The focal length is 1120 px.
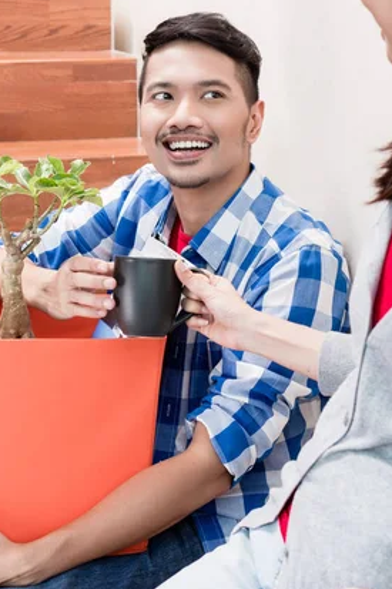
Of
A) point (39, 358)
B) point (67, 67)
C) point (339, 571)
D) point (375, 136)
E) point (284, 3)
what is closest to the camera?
point (339, 571)

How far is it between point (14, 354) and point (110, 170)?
56.2 inches

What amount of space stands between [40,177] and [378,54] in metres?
0.51

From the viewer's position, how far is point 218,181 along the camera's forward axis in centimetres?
162

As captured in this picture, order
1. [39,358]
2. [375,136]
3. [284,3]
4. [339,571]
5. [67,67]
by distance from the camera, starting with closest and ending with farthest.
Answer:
[339,571] → [39,358] → [375,136] → [284,3] → [67,67]

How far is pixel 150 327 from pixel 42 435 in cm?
18

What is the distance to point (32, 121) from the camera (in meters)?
2.86

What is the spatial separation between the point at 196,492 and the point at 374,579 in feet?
1.59

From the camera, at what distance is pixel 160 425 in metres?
1.62

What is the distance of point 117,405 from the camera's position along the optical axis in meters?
1.33

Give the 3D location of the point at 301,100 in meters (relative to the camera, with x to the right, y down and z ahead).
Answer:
(0.17, -0.32, 1.84)

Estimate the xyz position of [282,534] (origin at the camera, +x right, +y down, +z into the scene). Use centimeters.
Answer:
(9, 25, 116)

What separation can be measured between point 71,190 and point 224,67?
37cm

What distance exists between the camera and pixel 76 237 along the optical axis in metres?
1.81

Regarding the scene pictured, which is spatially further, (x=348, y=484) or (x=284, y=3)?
(x=284, y=3)

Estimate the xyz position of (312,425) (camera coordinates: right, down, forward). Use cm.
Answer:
(16, 18, 156)

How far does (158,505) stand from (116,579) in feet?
0.37

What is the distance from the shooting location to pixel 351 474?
3.36ft

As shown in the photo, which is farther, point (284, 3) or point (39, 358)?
point (284, 3)

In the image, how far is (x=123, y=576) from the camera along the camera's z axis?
1421 mm

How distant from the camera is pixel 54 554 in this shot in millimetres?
1360

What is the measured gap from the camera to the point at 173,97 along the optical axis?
5.39 ft

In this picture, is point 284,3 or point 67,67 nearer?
point 284,3
